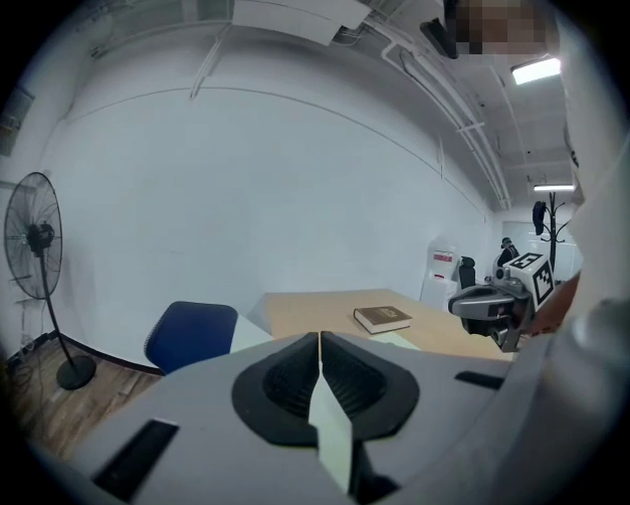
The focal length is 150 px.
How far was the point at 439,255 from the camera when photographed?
1.318 metres

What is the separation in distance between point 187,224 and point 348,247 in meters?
1.031

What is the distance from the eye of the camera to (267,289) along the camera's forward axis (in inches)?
35.27

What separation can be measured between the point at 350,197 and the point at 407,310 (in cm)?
83.6

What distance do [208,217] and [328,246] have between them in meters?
0.755

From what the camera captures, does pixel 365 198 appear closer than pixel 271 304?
No

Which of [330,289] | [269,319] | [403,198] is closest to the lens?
[269,319]

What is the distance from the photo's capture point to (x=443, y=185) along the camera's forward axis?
4.957ft

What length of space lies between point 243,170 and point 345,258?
2.852 feet

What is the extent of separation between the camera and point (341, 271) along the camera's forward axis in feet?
3.503

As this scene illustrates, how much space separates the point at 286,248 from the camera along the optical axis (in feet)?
3.015

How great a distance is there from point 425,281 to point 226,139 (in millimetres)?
2131

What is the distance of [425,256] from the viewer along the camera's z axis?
4.706 feet

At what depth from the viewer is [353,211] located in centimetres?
106.2

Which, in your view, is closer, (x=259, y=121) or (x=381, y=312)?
(x=381, y=312)

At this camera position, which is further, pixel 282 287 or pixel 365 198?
pixel 365 198

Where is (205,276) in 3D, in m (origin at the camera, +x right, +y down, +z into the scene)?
(-0.631, 0.134, 0.759)

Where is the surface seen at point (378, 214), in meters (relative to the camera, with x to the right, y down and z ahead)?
(0.507, -0.304, 1.147)

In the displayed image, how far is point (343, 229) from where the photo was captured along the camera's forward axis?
1045 millimetres

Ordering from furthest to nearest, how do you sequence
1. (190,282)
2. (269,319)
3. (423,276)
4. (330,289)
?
(423,276) > (330,289) > (190,282) > (269,319)

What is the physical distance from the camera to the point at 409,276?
53.38 inches

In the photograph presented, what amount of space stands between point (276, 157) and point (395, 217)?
1.052 metres

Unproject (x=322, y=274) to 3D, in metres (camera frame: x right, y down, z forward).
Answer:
(0.048, 0.147, 1.017)
